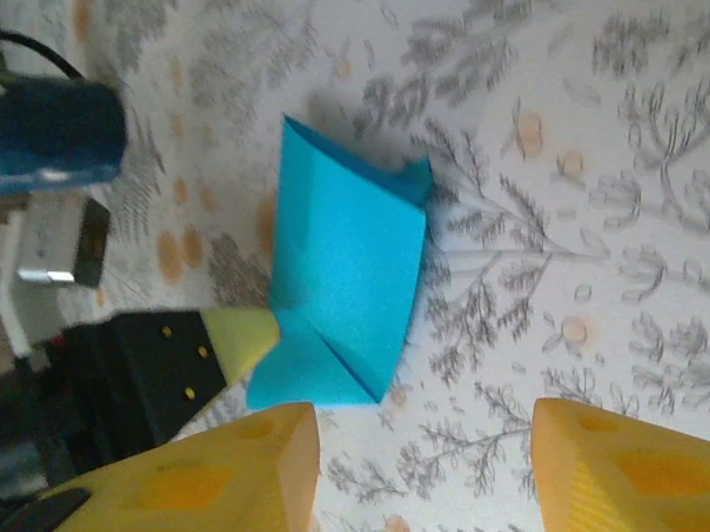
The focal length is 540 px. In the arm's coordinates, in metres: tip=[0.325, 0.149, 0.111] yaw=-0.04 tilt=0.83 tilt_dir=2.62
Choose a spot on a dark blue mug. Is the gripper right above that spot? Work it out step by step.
Dark blue mug: at (48, 133)
Where the gripper would land: (644, 315)
Gap right in the image ≈ -0.390 m
Gap up in the image ≈ 0.076 m
Image right, in the arm's axes = (cos(yaw), sin(yaw)) = (cos(-0.04), sin(-0.04)) = (0.999, -0.040)
Image up, in the arm's axes = (-sin(yaw), cos(yaw)) = (0.040, 0.999)
Move = gap right * image right + gap up * image up = -0.390 * (0.999, -0.040) + 0.076 * (0.040, 0.999) = (-0.387, 0.092) m
Target = tip + move = (0.325, 0.149) + (-0.387, 0.092) = (-0.062, 0.241) m
Distance to move = sqrt((-0.387)^2 + 0.092^2) = 0.398 m
Lined up (within 0.02 m)? 0.398 >= 0.02, so no
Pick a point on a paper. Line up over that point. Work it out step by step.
Paper: at (352, 221)
Where the gripper would land: (644, 315)
Gap right in the image ≈ -0.114 m
Gap up in the image ≈ 0.024 m
Image right, in the arm's axes = (cos(yaw), sin(yaw)) = (cos(-0.04), sin(-0.04)) = (0.999, -0.040)
Image up, in the arm's axes = (-sin(yaw), cos(yaw)) = (0.040, 0.999)
Move = gap right * image right + gap up * image up = -0.114 * (0.999, -0.040) + 0.024 * (0.040, 0.999) = (-0.113, 0.029) m
Target = tip + move = (0.325, 0.149) + (-0.113, 0.029) = (0.212, 0.178) m
Distance to move = sqrt((-0.113)^2 + 0.029^2) = 0.117 m
Lined up already (within 0.02 m)? 0.117 >= 0.02, so no
